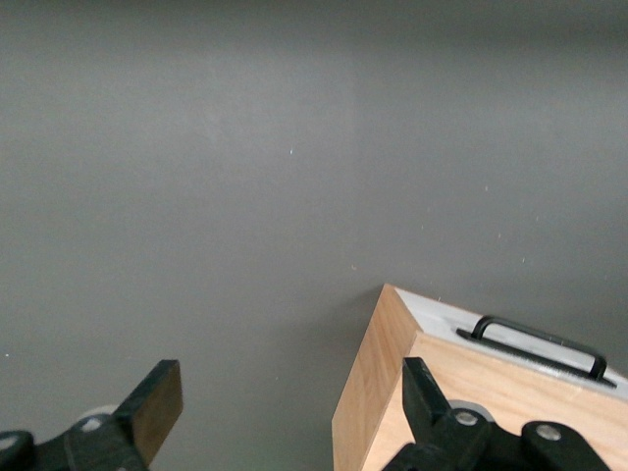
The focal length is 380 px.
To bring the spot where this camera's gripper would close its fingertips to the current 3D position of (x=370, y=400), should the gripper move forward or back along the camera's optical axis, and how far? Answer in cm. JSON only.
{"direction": "forward", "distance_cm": 31.3}

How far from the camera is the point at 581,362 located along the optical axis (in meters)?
0.476

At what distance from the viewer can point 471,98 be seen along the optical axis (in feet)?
1.862

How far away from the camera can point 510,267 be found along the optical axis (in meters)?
0.606

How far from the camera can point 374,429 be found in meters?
0.425

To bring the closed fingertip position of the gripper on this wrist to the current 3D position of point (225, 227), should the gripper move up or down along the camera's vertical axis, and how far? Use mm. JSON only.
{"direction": "up", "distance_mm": 82}

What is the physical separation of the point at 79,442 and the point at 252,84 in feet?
1.793

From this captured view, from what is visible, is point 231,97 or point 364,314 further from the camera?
point 364,314

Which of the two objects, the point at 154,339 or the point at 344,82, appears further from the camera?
the point at 154,339

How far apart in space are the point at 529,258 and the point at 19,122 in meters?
0.820

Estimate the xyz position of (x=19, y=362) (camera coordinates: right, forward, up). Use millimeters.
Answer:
(-498, 631, -205)

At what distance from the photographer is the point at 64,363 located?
24.84 inches

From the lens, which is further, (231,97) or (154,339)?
(154,339)

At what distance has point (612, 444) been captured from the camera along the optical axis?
414 millimetres

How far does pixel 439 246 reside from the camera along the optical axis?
0.602 meters

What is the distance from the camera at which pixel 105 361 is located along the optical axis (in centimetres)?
63.0

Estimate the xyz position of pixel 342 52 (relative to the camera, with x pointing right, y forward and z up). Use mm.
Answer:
(38, 557, 276)

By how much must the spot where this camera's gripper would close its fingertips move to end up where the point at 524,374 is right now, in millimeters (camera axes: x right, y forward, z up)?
(232, 239, -82)

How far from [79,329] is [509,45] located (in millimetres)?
806

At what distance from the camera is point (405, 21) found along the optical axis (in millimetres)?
551

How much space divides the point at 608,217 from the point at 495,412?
393mm

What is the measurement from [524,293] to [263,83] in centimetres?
52.7

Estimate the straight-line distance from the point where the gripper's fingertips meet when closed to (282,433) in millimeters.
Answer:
558

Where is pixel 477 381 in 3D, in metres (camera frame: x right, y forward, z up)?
(0.172, 0.405, -0.152)

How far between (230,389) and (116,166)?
40.3 centimetres
